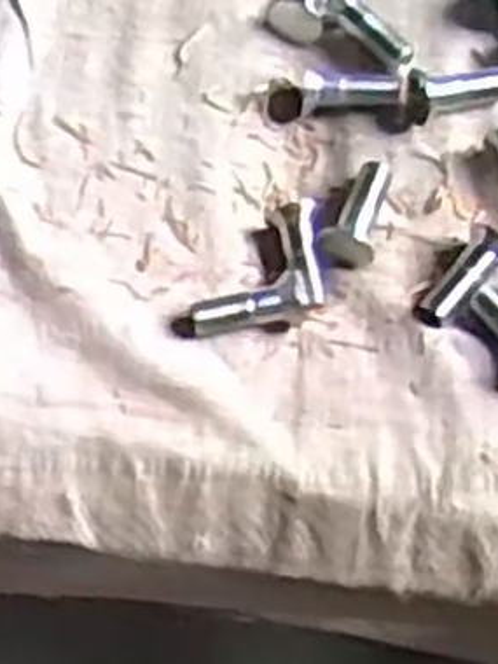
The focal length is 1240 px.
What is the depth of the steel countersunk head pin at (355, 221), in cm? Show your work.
Endpoints: (370, 160), (345, 267)
Actual size ≈ 3.7 cm
Size in pixels = √((370 - 345)² + (267 - 160)²) = 110 px
Distance = focal length × actual size / size in pixels = 1240 × 3.7 / 110 = 41.7 cm
